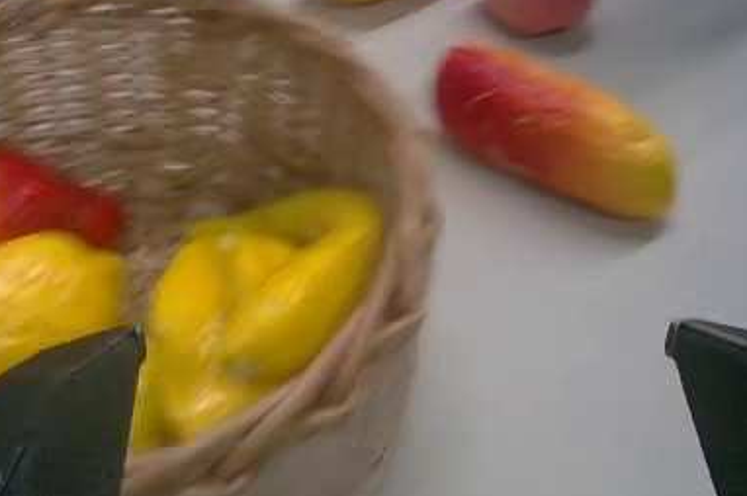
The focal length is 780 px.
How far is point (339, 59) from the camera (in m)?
0.25
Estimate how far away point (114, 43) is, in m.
0.27
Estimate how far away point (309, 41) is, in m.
0.25
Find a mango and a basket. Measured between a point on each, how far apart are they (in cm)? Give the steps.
Mango: at (513, 110), depth: about 32.3 cm
Basket: at (171, 90), depth: about 28.5 cm
Gap across the image: about 13.6 cm
Depth gap = 32.3 - 28.5 = 3.8 cm
Total distance = sqrt(gap across the image^2 + depth gap^2) = sqrt(13.6^2 + 3.8^2) = 14.1 cm
